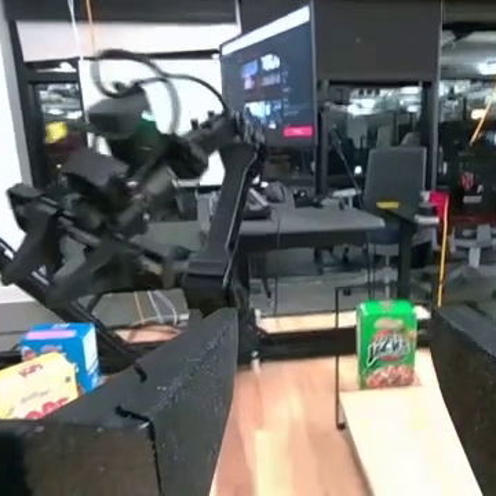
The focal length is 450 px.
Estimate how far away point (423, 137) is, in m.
3.781
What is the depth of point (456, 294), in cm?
359.1
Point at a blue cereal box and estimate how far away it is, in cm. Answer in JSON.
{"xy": [65, 338], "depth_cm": 52.8}
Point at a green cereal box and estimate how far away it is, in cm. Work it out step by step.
Pixel: (385, 317)
Edges: (357, 344), (415, 344)
Size in pixels = 415 - 357 = 58 px
Real size ≈ 7.8 cm
Depth = focal length × real size / size in pixels = 450 × 7.8 / 58 = 60.5 cm
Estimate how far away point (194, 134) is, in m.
0.585
